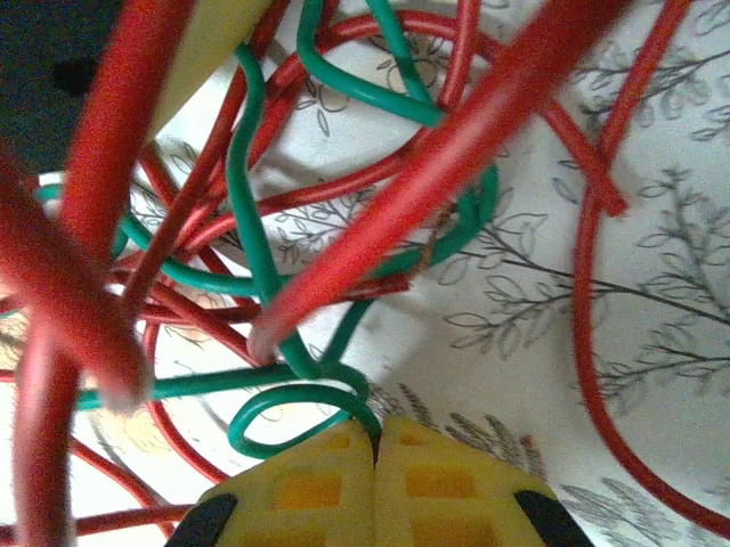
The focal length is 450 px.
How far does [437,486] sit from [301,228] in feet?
0.175

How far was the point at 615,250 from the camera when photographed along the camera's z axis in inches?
3.01

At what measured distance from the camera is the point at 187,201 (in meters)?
0.077

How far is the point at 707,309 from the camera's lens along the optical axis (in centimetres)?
7.5

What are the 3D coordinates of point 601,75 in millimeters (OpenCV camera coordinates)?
(37, -31, 70)

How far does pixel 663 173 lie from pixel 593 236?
14 mm

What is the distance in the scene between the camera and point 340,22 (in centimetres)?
7.8

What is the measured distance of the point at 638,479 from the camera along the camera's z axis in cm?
8.4

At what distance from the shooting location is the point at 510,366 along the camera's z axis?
0.087 meters

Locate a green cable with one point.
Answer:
[290,399]

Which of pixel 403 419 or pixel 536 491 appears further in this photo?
pixel 403 419

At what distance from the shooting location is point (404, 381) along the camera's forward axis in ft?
0.307

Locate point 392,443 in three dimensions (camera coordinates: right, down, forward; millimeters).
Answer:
(4, 30, 78)

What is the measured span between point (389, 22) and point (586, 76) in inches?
1.31

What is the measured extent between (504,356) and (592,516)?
0.130 feet

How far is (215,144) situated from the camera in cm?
8.4
